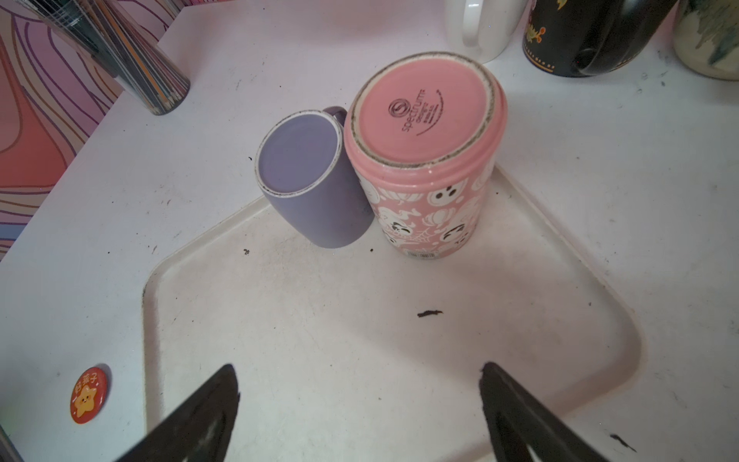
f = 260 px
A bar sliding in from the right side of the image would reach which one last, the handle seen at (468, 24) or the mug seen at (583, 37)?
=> The handle
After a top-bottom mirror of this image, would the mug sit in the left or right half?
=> Right
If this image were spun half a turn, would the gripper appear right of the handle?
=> Yes
